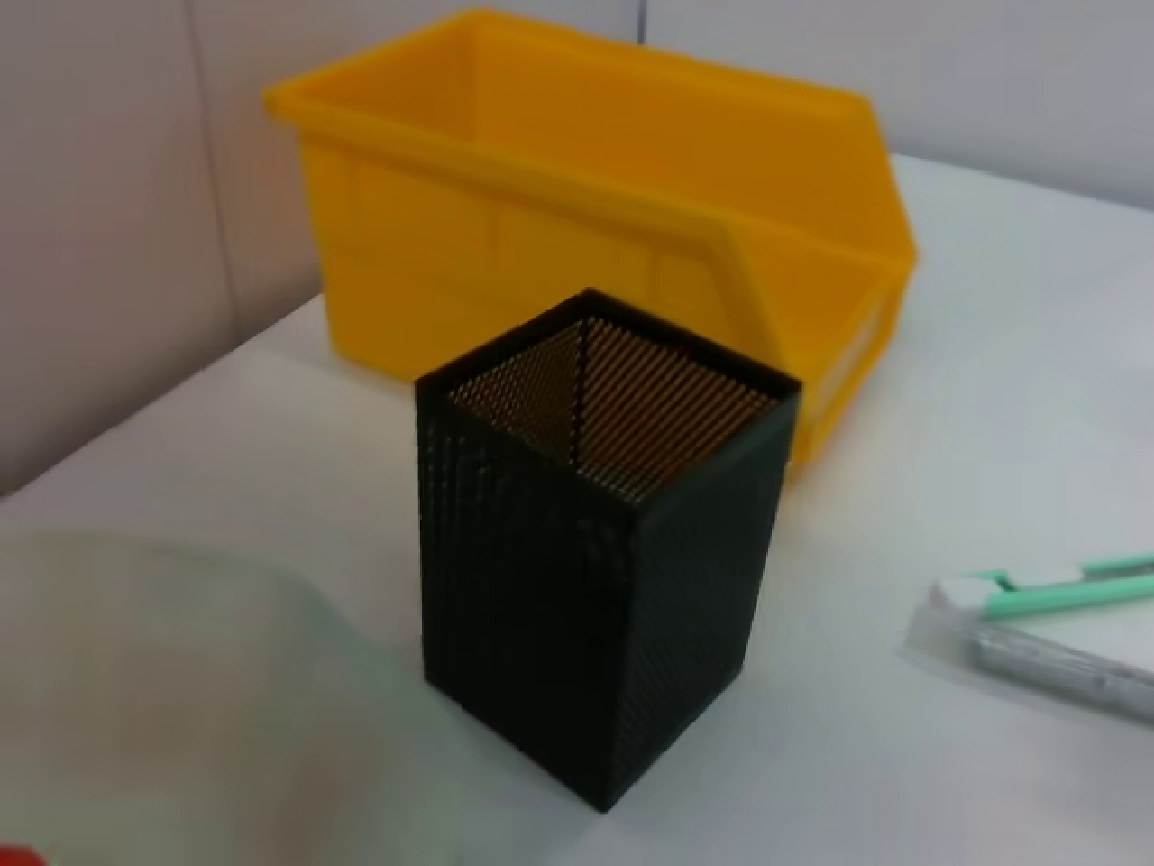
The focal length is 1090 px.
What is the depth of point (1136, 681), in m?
0.336
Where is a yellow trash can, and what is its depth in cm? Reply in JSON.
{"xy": [502, 163], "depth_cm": 36.4}
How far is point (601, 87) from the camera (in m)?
0.474
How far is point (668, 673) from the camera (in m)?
0.291
